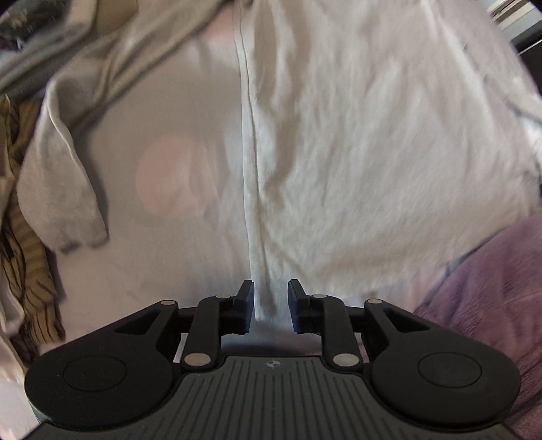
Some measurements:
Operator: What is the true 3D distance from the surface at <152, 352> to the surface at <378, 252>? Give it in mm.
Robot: Approx. 195 millimetres.
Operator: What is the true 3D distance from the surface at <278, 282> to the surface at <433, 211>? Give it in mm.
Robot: Approx. 161 millimetres.
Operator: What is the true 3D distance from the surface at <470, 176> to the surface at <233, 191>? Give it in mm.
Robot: Approx. 247 millimetres.
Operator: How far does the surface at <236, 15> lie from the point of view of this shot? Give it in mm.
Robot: Approx. 193 millimetres.
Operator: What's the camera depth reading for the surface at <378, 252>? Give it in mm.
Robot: Approx. 207 millimetres.
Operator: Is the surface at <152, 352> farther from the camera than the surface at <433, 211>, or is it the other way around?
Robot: The surface at <433, 211>.
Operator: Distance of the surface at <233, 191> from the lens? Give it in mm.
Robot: Approx. 193 millimetres.
